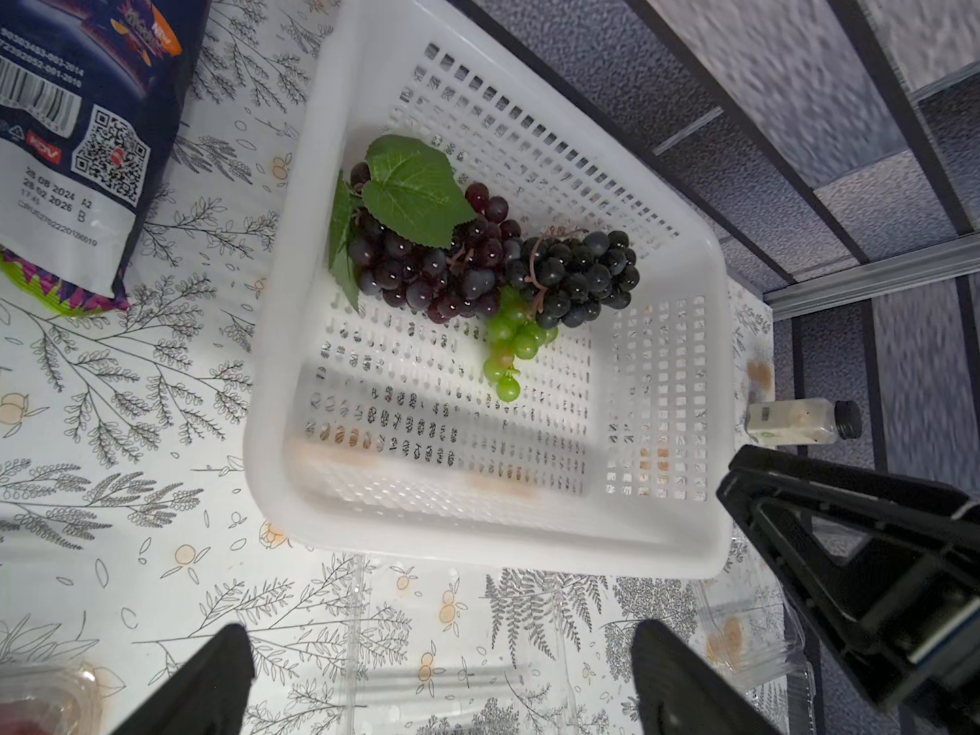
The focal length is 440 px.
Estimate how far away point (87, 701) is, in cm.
20.4
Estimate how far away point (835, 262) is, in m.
0.628
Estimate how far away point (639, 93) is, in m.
0.419
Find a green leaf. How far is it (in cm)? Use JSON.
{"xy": [414, 197], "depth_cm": 26.3}
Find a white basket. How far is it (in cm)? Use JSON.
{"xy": [392, 461], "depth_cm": 29.8}
